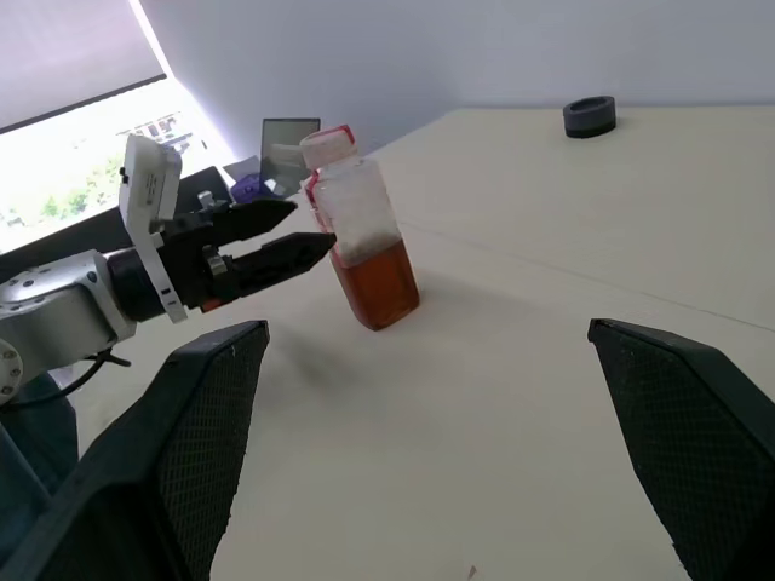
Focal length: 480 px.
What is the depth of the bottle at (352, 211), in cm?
39.3
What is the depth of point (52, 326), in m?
0.278
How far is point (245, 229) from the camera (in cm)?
33.4
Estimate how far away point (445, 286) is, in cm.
44.0
